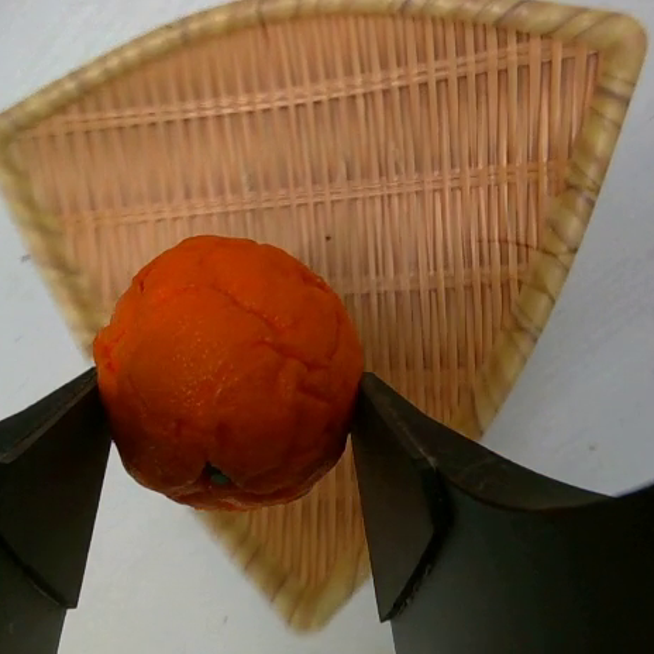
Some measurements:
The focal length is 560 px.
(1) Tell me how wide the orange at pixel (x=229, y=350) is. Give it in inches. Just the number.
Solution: 2.4
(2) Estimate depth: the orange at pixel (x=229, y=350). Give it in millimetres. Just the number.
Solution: 116
